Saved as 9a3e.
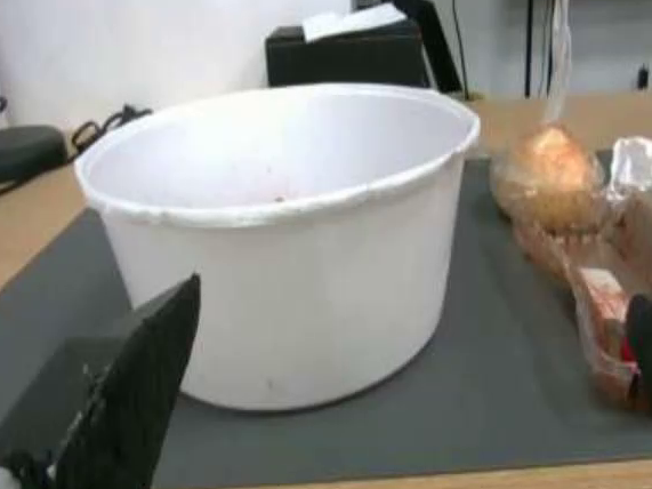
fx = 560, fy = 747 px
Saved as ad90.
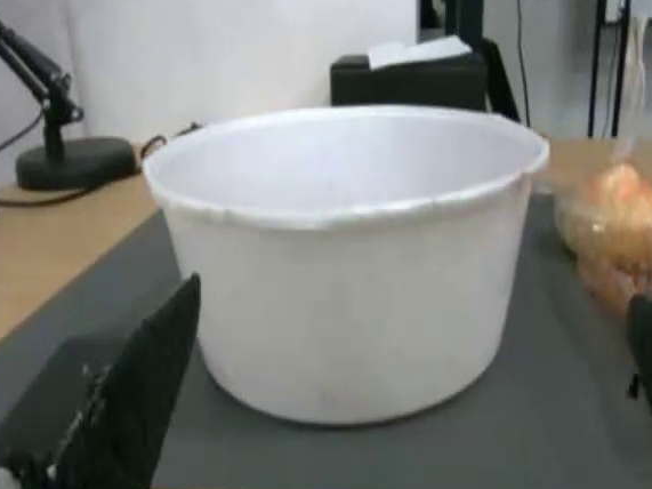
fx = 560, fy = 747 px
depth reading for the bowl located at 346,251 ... 23.7 cm
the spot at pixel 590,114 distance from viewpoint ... 251.7 cm
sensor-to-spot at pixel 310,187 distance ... 44.4 cm
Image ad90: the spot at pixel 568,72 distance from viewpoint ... 274.0 cm
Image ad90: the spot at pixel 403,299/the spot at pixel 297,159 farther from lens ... The spot at pixel 297,159
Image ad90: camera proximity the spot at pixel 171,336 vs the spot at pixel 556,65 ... The spot at pixel 171,336
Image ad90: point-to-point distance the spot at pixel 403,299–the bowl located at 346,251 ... 3.5 cm
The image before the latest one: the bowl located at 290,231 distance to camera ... 24.2 cm
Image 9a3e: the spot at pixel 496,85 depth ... 288.1 cm
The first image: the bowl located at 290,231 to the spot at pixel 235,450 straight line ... 9.3 cm
